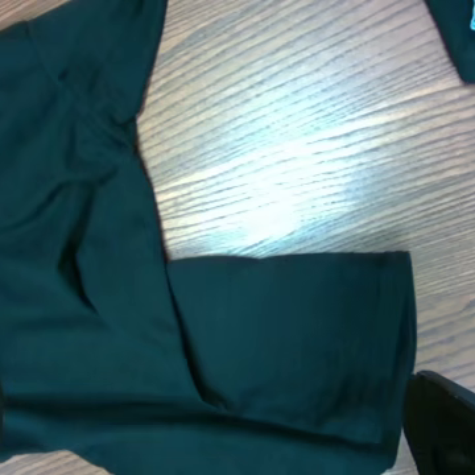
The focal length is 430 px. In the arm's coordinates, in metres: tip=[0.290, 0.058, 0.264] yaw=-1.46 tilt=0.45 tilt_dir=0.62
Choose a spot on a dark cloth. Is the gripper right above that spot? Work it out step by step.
Dark cloth: pixel (462, 41)
Spot straight below the gripper: (277, 264)
Error right in the image ≈ 0.135 m
Error up in the image ≈ 0.172 m
Image right, in the arm's axes = (cos(yaw), sin(yaw)) = (cos(-1.46), sin(-1.46)) = (0.111, -0.994)
Image up, in the arm's axes = (-sin(yaw), cos(yaw)) = (0.994, 0.111)
Move = error right · image right + error up · image up = 0.135 · (0.111, -0.994) + 0.172 · (0.994, 0.111) = (0.186, -0.115) m
Goal = tip + move = (0.290, 0.058) + (0.186, -0.115) = (0.476, -0.057) m
Distance to move = √(0.186² + (-0.115)²) = 0.219 m
Lined up (within 0.02 m)? 0.219 ≥ 0.02, so no
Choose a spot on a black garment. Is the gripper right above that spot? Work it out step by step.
Black garment: pixel (210, 364)
Spot straight below the gripper: (277, 264)
Error right in the image ≈ -0.056 m
Error up in the image ≈ -0.089 m
Image right, in the arm's axes = (cos(yaw), sin(yaw)) = (cos(-1.46), sin(-1.46)) = (0.111, -0.994)
Image up, in the arm's axes = (-sin(yaw), cos(yaw)) = (0.994, 0.111)
Move = error right · image right + error up · image up = -0.056 · (0.111, -0.994) + (-0.089) · (0.994, 0.111) = (-0.095, 0.046) m
Goal = tip + move = (0.290, 0.058) + (-0.095, 0.046) = (0.195, 0.104) m
Distance to move = √((-0.095)² + 0.046²) = 0.106 m
Lined up (within 0.02 m)? 0.106 ≥ 0.02, so no
